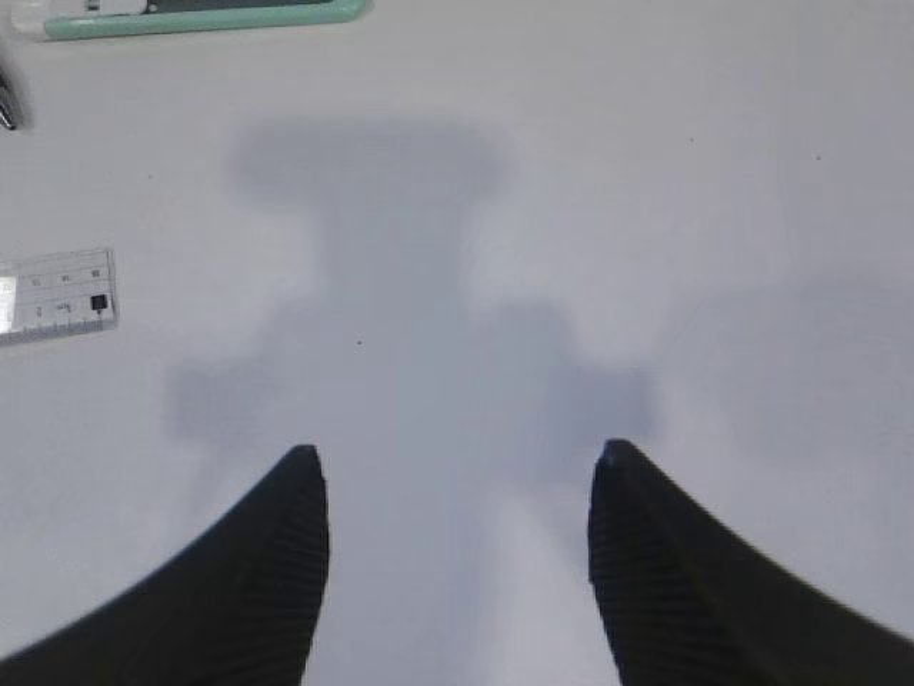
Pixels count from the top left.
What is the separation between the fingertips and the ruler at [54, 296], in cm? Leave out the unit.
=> 19.4
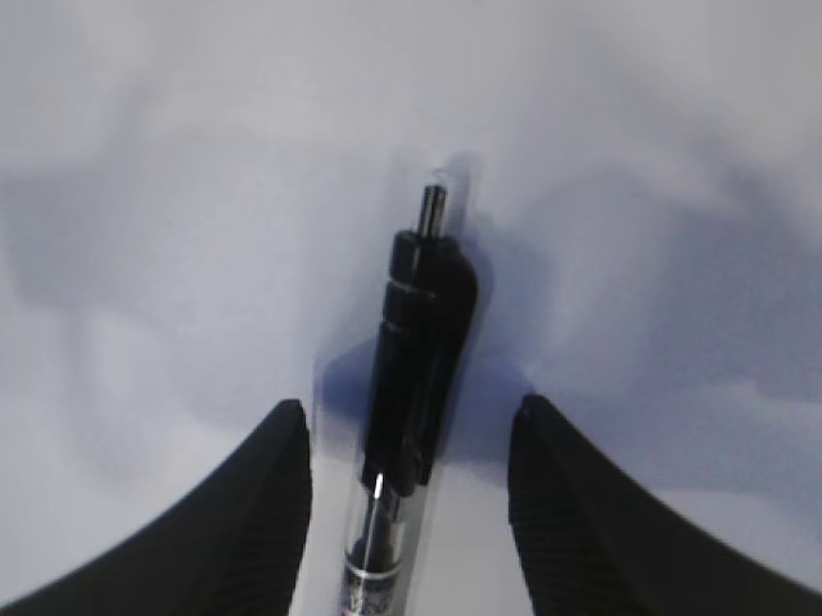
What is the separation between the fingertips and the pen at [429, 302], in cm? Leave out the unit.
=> 2.6
